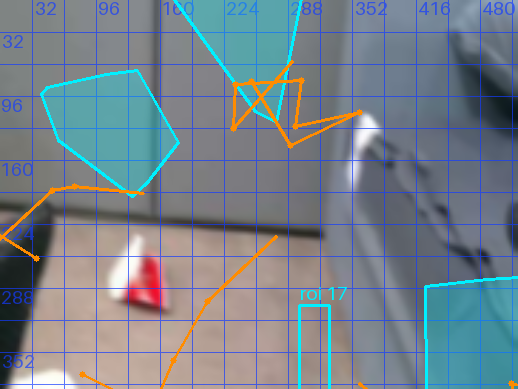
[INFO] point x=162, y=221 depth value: 124 centimetres
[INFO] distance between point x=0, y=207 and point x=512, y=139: 112 centimetres
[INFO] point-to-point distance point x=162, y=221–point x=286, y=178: 31 centimetres
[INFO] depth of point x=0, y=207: 125 centimetres
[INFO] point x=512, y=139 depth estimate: 79 centimetres
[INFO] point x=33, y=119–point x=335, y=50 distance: 70 centimetres
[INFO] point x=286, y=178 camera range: 122 centimetres
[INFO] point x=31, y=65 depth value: 115 centimetres
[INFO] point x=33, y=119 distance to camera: 119 centimetres
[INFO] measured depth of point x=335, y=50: 113 centimetres
